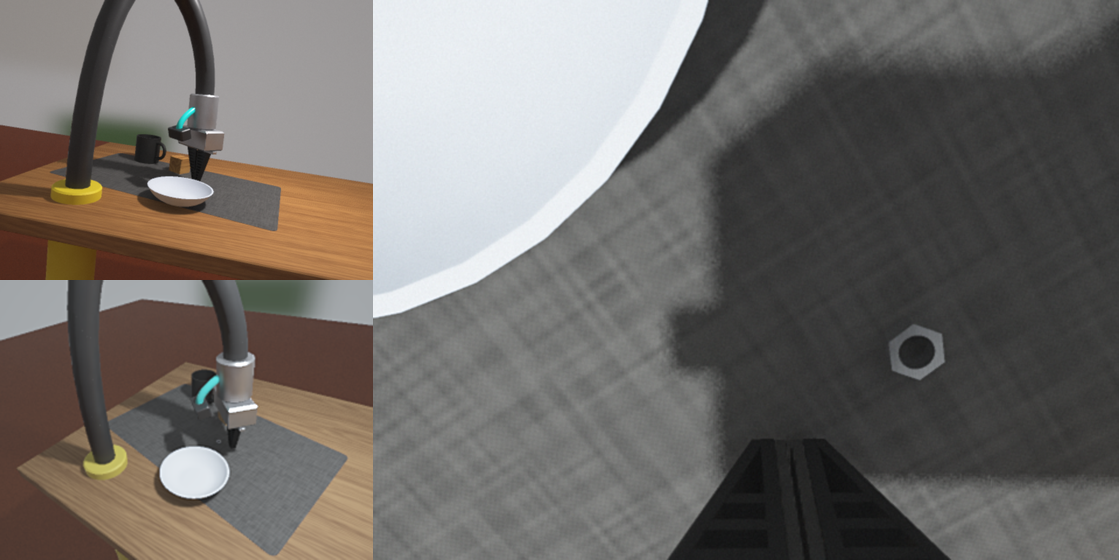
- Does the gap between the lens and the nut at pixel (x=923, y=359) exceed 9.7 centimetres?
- yes
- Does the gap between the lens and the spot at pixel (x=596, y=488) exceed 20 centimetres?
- no
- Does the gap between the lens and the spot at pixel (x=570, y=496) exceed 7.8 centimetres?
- yes
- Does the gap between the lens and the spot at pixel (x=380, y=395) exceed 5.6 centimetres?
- yes
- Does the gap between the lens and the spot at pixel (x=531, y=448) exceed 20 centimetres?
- no
